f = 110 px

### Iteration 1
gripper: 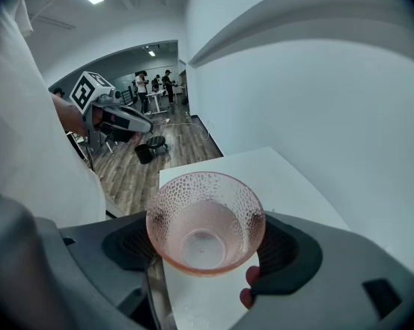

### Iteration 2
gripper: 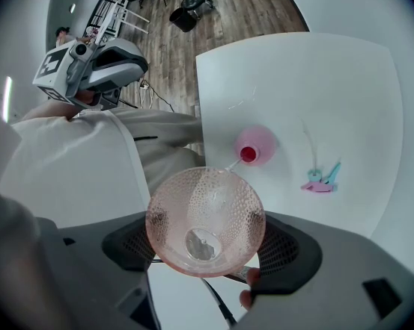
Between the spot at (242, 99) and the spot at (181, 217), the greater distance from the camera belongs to the spot at (242, 99).
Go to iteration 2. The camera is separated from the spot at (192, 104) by 1.2 meters.
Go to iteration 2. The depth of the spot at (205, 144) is 0.3 meters.
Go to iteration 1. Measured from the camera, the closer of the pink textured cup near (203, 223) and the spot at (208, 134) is the pink textured cup near (203, 223).
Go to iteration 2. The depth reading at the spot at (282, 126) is 0.2 meters.
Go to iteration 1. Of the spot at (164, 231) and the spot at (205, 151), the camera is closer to the spot at (164, 231).
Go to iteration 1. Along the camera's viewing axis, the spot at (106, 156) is 2.0 meters out.
